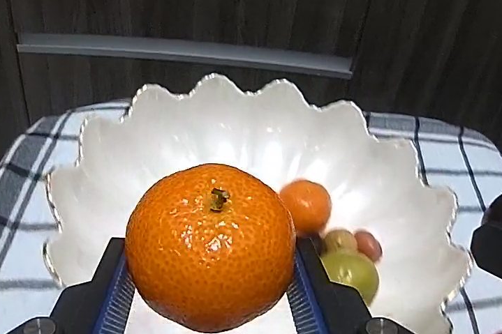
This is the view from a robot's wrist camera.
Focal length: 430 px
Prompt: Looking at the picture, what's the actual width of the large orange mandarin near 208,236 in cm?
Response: around 4.3cm

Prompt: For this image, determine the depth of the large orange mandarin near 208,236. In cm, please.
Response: around 9.8cm

